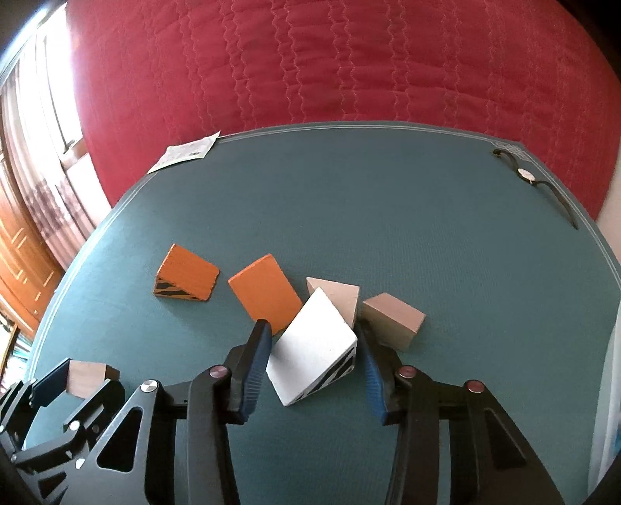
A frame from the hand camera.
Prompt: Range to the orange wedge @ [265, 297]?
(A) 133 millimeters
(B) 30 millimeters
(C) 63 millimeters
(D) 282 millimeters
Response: (A)

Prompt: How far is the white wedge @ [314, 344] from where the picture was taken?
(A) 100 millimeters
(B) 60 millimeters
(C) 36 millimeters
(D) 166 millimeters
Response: (A)

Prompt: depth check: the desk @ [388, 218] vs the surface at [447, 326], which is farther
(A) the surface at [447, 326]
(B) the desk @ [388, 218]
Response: (B)

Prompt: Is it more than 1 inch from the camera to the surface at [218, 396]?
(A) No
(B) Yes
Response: (B)

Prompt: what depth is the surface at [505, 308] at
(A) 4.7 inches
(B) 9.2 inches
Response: (A)

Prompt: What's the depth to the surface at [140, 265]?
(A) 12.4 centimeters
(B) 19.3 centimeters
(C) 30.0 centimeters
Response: (B)

